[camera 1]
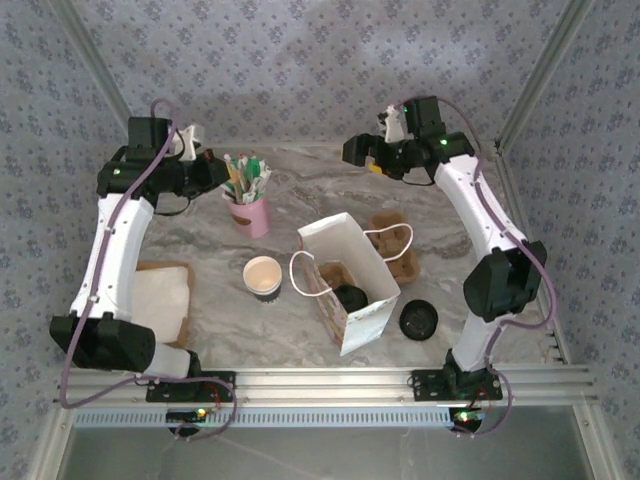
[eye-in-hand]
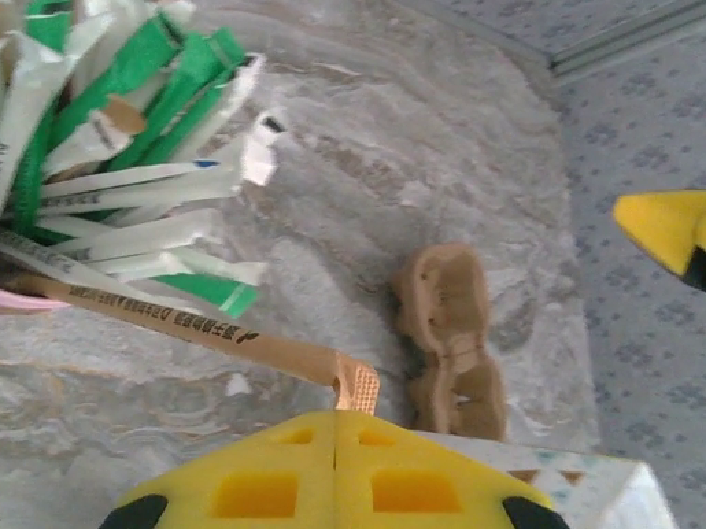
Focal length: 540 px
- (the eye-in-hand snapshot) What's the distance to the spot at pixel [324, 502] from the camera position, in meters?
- 0.063 m
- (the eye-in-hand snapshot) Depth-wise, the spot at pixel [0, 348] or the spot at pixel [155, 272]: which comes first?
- the spot at pixel [155, 272]
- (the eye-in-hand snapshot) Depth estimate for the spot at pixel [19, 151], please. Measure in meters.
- 0.193 m
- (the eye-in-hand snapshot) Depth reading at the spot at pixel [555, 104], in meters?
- 0.847 m
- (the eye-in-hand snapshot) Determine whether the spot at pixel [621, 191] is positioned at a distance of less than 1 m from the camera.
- yes
